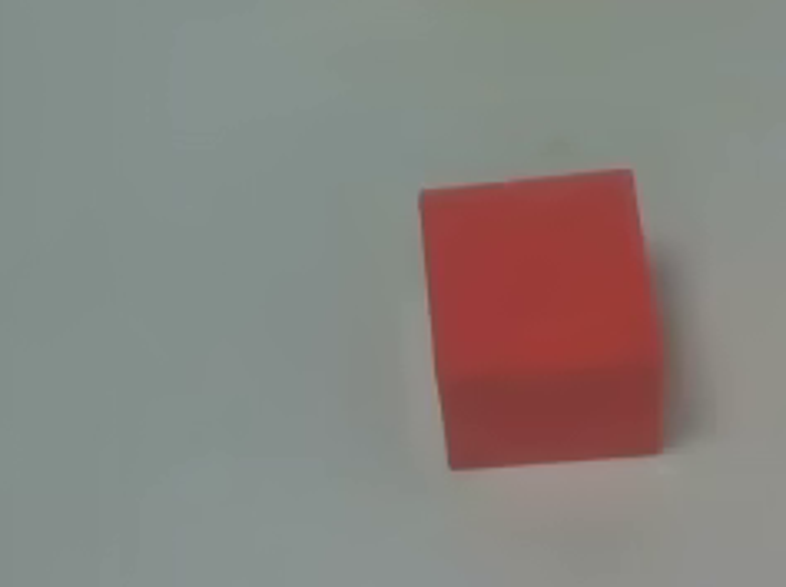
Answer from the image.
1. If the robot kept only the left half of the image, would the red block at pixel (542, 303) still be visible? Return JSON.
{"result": "no"}
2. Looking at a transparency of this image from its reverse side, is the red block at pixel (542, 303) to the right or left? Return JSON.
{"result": "left"}
